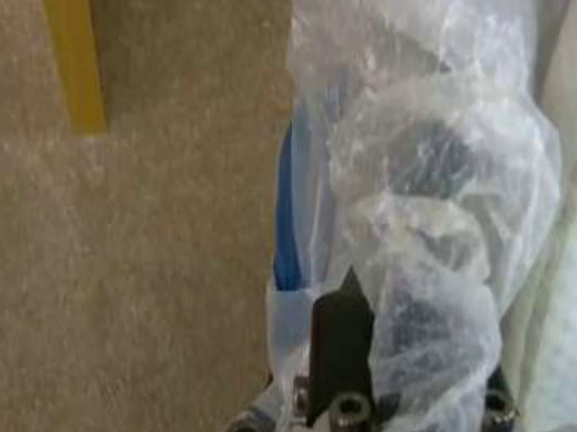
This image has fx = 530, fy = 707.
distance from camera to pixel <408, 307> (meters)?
0.097 meters

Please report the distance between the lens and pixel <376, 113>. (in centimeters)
11.0 centimeters

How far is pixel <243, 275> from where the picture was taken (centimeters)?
43.1 centimeters

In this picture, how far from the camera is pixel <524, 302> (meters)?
0.113 meters

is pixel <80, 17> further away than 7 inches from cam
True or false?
True

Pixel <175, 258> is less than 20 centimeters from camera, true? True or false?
False

